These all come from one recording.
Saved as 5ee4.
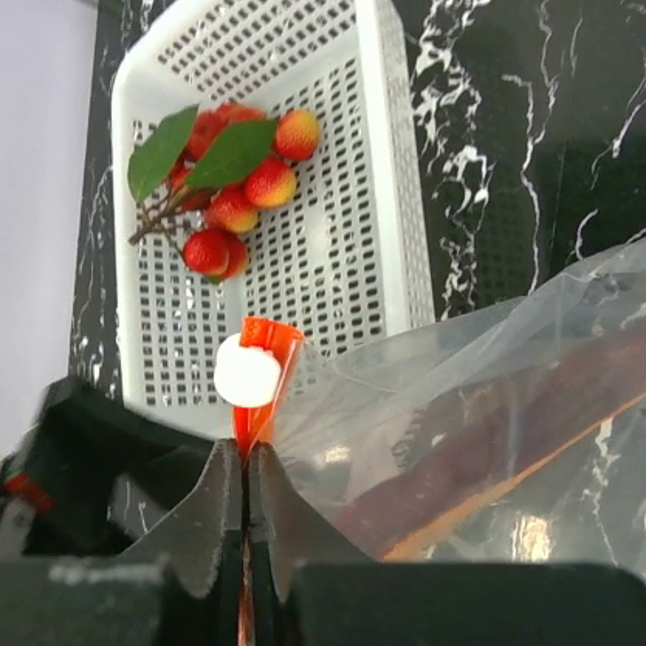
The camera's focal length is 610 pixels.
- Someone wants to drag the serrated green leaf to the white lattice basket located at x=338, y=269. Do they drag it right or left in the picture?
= right
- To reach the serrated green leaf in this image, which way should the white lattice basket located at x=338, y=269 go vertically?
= up
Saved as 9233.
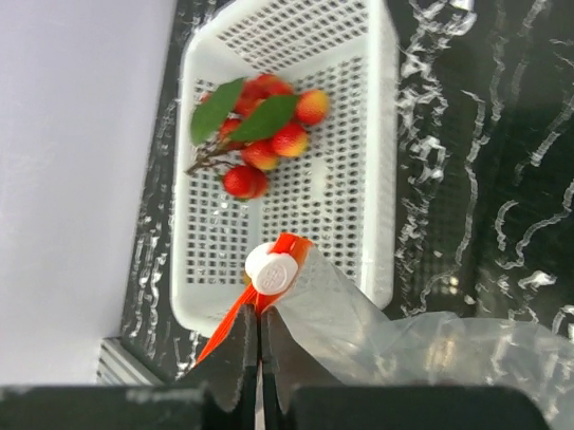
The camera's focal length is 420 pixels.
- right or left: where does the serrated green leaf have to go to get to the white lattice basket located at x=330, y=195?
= right
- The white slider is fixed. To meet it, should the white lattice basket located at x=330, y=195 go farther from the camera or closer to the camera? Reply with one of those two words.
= closer
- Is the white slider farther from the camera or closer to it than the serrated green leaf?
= closer
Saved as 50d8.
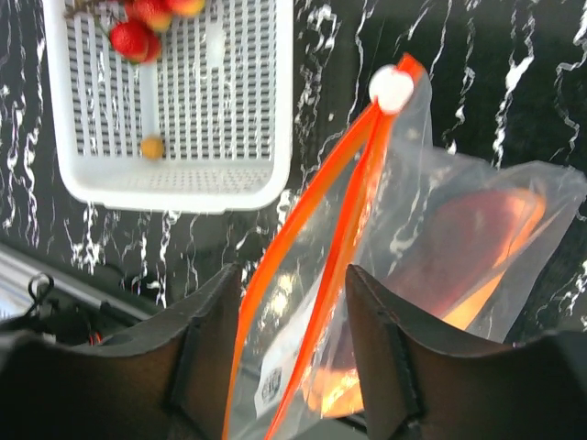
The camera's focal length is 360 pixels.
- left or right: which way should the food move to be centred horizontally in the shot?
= right
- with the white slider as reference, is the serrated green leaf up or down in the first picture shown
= up
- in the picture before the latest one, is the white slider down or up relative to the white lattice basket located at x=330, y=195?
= down
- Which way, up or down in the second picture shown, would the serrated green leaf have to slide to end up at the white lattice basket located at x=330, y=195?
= down
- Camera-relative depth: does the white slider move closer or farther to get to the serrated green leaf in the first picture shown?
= farther
